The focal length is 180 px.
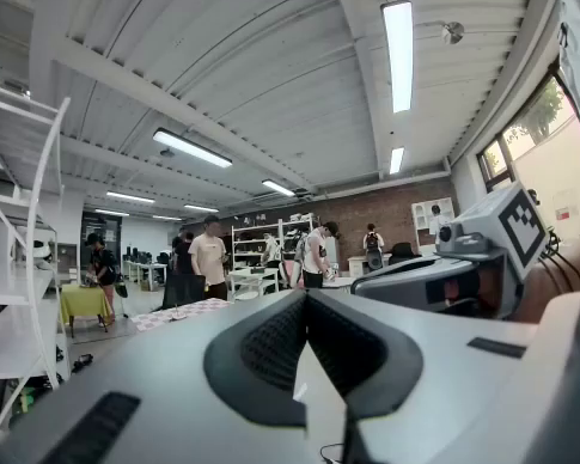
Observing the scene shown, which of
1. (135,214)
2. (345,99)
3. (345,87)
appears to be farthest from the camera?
(135,214)

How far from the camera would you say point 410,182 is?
4067 mm

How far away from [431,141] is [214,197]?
5933mm

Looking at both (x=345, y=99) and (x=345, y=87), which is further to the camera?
(x=345, y=99)

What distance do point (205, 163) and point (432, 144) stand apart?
468.2 cm

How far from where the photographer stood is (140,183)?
3.838 metres

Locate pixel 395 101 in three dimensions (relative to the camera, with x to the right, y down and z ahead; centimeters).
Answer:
(104.9, -127.0, 132.9)

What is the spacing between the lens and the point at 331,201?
16.702 feet

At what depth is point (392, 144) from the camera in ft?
9.284

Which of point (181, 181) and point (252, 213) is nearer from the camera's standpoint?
point (181, 181)

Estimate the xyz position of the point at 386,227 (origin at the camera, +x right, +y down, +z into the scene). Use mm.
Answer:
(2563, -55, 4445)

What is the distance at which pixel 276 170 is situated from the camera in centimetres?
350.5

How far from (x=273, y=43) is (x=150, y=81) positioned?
1.327 meters

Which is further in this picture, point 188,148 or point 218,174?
point 218,174

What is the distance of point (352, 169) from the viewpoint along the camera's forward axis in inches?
160.21

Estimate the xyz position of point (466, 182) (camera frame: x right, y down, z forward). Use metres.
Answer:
(3.987, -0.962, 2.923)

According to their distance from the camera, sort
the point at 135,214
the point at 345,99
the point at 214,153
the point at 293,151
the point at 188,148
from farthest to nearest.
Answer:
the point at 135,214 → the point at 293,151 → the point at 214,153 → the point at 188,148 → the point at 345,99

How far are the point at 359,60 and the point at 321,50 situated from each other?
0.376 m

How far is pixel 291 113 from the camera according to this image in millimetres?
2010

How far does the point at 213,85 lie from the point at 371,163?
353.4 cm

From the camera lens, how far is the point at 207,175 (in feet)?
12.716

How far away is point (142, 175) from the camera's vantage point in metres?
3.396

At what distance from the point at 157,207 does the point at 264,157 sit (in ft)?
14.901
